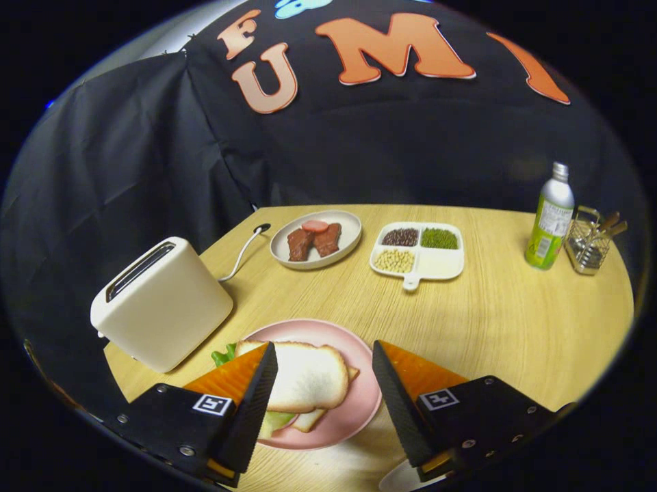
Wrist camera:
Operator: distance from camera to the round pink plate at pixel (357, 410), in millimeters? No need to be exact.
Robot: 168 mm
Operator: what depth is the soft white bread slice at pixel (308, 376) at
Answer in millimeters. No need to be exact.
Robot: 206 mm
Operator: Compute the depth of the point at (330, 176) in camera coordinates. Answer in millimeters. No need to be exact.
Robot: 794 mm
